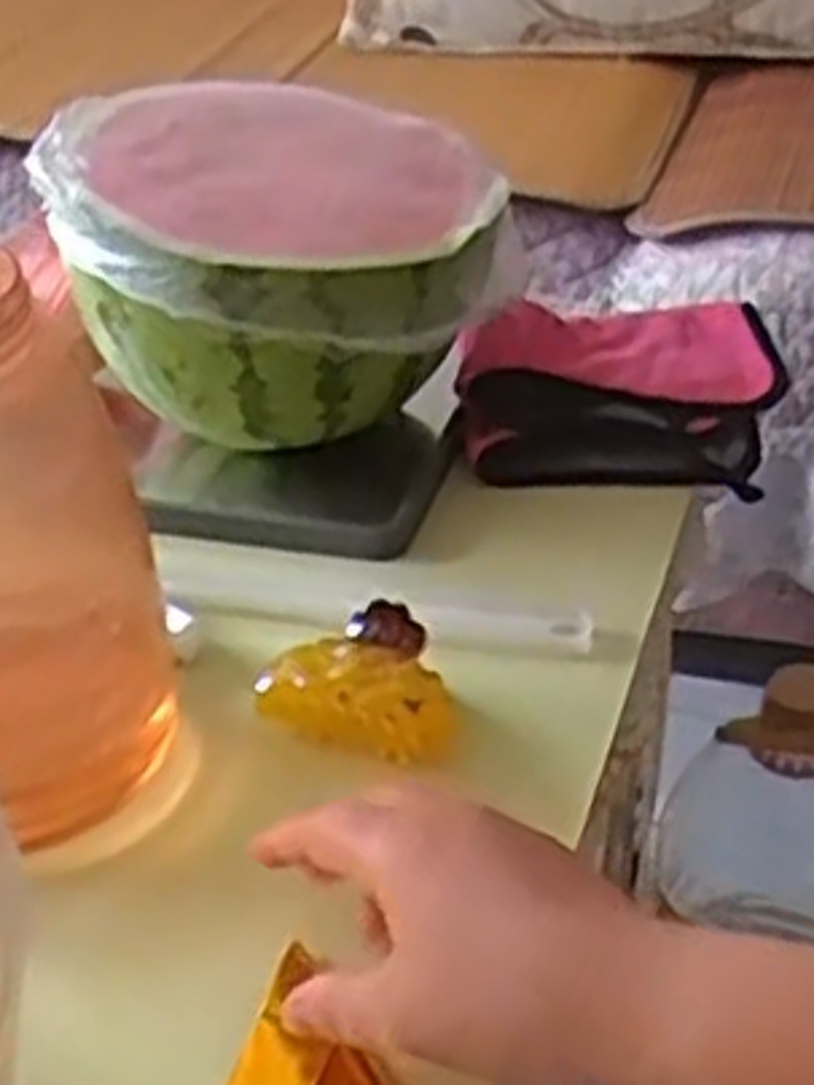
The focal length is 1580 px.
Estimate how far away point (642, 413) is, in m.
0.784
